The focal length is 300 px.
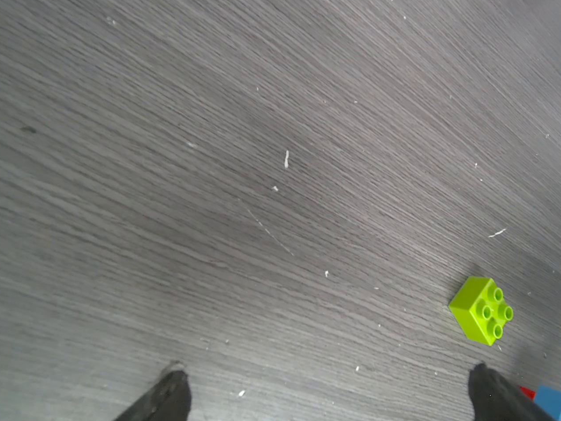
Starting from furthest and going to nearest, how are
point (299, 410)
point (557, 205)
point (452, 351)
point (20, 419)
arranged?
point (557, 205), point (452, 351), point (299, 410), point (20, 419)

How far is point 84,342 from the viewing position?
0.138 meters

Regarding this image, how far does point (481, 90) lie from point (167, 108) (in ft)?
0.794

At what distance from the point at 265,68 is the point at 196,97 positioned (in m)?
0.043

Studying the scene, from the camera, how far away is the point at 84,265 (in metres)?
0.141

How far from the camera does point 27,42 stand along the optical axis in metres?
0.146

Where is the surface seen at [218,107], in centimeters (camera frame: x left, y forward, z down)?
(3.1, 16.6, -5.1)

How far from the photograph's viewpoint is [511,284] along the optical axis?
21.6cm

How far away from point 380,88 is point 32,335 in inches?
8.69

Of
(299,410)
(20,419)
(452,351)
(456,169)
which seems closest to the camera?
(20,419)

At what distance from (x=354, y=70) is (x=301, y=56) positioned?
38mm

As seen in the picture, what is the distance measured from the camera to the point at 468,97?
0.226 m

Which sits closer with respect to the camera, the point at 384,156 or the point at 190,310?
the point at 190,310

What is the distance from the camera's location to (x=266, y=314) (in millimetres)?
160

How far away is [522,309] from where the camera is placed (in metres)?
0.216

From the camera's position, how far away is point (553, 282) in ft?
0.762

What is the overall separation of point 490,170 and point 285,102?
17.8 centimetres

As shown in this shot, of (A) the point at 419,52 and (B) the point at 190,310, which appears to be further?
(A) the point at 419,52

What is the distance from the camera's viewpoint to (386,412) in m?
0.172

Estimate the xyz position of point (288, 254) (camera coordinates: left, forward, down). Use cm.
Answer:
(-0.6, 16.7, 2.3)

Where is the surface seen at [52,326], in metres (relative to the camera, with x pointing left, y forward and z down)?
(0.091, 0.136, 0.045)

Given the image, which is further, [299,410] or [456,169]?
[456,169]

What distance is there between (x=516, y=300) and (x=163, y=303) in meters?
0.258
